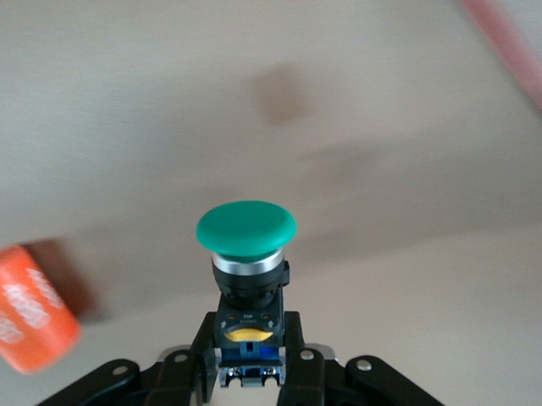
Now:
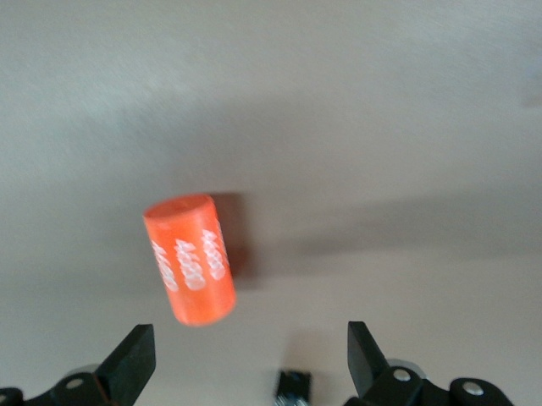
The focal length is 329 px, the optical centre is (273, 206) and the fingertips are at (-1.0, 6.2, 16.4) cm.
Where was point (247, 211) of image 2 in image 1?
[65, 254]
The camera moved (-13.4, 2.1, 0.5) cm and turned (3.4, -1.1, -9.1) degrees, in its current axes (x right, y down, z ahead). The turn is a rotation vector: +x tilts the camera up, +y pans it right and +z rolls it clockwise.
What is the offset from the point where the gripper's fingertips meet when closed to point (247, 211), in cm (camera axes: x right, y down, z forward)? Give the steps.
Match in image 1: (65, 254)
Lens distortion: small
Corrected for the turn = (65, 254) rotated by (-3.4, 1.1, 9.1) degrees = (66, 240)
Shift in x = 66 - 247 = -181 px
Pixels from centre = 66 - 273 = -207 px
Depth = (focal length × move right - pixels from centre × move ahead) / shift = (329 × (-13.4) - (-207) × 0.5) / (-181) = (-4408.6 - (-103.5)) / (-181) = -4305.1 / (-181) = 23.8 cm
Right of the camera = (x - centre x) × depth / focal length = (247 - 273) × 23.8 / 329 = -1.9 cm
Down from the camera = (y - centre y) × depth / focal length = (211 - 206) × 23.8 / 329 = 0.4 cm
Offset = (right, down, depth) - fingertips = (-1.9, 0.4, 23.8) - (-1.0, 6.2, 16.4) = (-0.9, -5.8, 7.4) cm
Between the fingers? no
